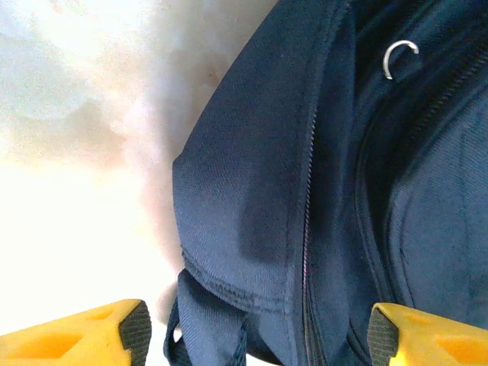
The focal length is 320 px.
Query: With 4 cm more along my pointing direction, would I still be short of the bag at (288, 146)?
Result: No
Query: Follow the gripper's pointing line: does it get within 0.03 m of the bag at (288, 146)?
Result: No
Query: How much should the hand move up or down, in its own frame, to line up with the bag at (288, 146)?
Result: Up 4.5 cm
